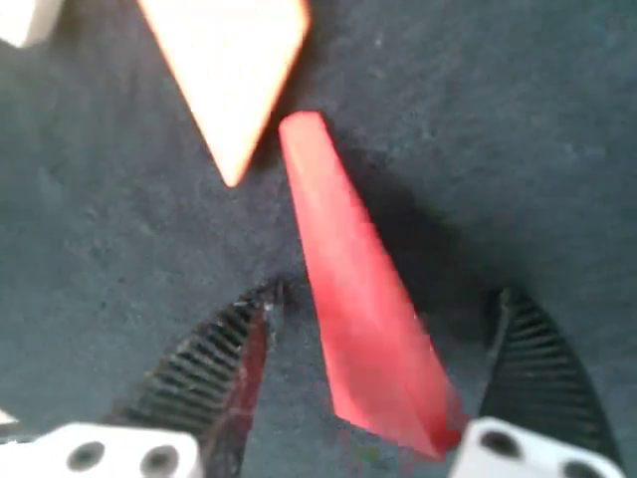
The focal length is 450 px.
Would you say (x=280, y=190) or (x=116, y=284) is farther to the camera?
(x=116, y=284)

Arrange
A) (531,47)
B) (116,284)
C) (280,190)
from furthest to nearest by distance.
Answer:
(116,284)
(280,190)
(531,47)

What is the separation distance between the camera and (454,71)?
0.08 metres

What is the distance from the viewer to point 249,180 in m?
0.10

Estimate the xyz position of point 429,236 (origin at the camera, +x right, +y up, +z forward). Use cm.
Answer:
(2.5, -0.1, 9.7)

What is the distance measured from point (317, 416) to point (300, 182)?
8.4 centimetres

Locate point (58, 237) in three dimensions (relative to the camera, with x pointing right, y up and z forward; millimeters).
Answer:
(-63, -1, 113)

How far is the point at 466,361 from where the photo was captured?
0.382 ft

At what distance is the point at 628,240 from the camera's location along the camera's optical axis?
90mm

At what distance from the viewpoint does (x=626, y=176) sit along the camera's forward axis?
0.273 ft

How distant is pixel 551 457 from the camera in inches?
2.77

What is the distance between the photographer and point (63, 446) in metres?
0.07

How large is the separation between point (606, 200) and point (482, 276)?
0.03 meters

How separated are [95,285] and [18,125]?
0.145ft

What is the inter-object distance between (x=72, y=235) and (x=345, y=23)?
83 mm

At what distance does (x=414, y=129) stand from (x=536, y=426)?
0.184ft

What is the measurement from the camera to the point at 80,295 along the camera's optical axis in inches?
4.88

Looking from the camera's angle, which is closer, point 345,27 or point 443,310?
point 345,27

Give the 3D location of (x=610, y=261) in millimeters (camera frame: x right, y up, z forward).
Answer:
(61, -6, 93)

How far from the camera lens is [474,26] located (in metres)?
0.07

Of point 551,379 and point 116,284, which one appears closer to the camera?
point 551,379

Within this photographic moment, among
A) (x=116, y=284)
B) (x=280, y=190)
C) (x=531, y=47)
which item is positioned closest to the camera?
(x=531, y=47)

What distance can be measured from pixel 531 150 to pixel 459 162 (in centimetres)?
1.3
